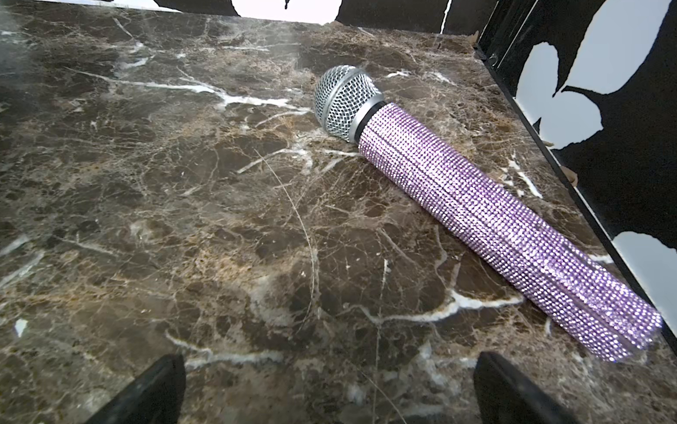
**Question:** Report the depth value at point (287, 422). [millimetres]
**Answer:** 137

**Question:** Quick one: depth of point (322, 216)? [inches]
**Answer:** 7.9

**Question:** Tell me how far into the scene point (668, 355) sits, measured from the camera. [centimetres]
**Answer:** 18.7

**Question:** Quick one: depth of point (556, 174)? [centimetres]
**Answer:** 26.7

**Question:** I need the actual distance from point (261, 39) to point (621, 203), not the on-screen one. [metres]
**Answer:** 0.398

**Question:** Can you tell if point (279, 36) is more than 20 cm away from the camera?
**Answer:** Yes

